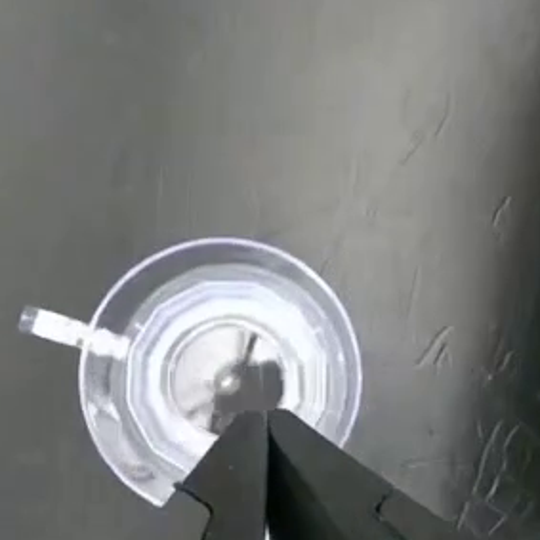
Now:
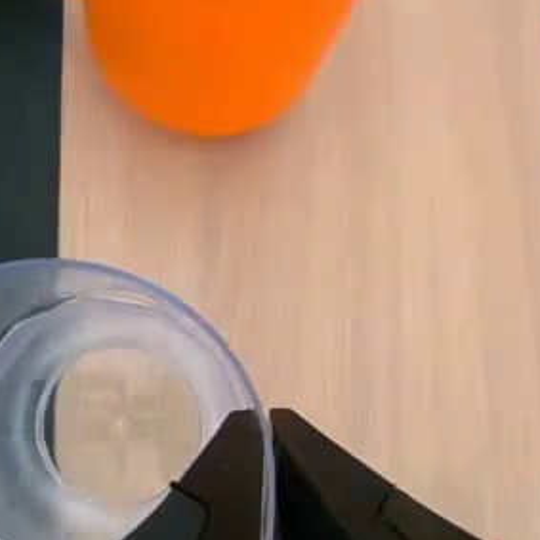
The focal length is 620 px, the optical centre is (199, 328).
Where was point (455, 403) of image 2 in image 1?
out of view
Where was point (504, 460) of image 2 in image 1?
out of view
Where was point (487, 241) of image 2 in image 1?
out of view
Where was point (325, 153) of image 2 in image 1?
out of view
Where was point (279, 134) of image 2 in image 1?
out of view
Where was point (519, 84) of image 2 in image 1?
out of view
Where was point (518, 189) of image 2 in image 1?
out of view
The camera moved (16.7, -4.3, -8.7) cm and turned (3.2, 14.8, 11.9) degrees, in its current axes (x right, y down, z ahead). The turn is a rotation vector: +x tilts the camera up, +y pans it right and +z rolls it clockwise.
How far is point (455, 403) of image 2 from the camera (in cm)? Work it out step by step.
In image 1: out of view, so can't triangulate
Depth by eye: about 22.3 cm
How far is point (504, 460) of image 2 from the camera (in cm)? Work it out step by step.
In image 1: out of view, so can't triangulate
Depth by eye: about 22.2 cm
